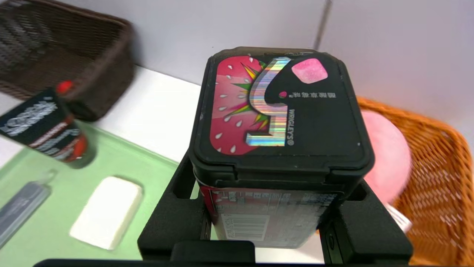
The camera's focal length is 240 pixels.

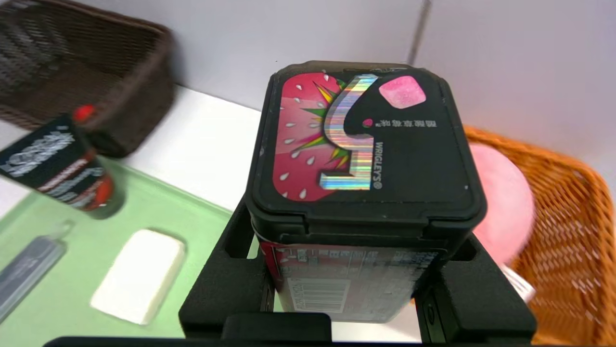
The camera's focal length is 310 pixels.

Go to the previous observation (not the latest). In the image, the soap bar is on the left.
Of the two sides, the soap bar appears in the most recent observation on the left.
